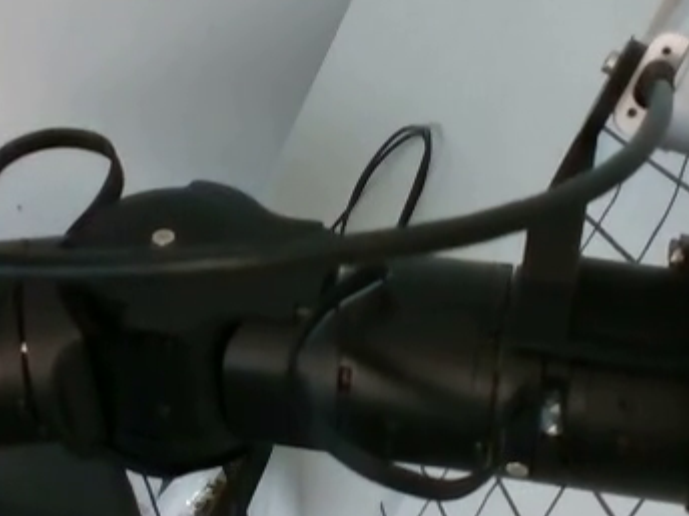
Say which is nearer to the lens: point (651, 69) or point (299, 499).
Point (651, 69) is closest.

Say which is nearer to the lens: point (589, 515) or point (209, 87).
Point (589, 515) is closest.

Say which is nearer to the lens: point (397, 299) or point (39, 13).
Point (397, 299) is closest.

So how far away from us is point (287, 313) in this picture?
Estimated at 12.4 inches.

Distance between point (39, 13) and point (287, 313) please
Straight line: 36.3 inches.

